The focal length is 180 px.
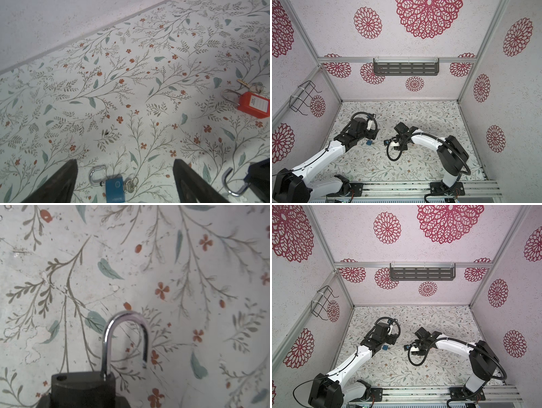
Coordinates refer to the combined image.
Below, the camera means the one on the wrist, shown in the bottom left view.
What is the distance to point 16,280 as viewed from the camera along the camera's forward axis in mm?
129

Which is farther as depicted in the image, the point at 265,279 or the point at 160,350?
the point at 265,279

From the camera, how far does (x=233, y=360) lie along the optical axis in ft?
0.714

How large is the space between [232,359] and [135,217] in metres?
0.161

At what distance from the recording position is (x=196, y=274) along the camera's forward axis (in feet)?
0.648

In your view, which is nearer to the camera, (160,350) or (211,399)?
(160,350)

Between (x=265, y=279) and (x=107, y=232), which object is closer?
(x=107, y=232)

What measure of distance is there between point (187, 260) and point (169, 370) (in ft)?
0.323

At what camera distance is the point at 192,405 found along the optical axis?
0.200 m

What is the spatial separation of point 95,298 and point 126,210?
79 millimetres

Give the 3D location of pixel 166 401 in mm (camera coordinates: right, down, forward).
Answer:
(26, 82, 188)

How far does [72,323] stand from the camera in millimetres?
149

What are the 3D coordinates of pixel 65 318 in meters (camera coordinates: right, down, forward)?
(-0.059, 0.010, 0.147)

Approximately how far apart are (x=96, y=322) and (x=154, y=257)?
0.252 ft

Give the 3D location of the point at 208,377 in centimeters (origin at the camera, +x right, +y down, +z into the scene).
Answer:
(6.6, 6.4, 20.6)

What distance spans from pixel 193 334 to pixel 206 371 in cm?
3.7

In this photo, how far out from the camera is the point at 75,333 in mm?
151

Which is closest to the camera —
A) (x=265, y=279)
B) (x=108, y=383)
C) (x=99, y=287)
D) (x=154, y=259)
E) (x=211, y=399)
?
(x=108, y=383)

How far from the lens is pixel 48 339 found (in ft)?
0.464

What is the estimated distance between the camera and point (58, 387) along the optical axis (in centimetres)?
8.2

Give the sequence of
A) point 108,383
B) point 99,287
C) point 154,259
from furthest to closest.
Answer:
point 154,259 > point 99,287 > point 108,383

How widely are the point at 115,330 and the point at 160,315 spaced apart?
0.146 feet

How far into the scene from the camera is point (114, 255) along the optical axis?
163 mm
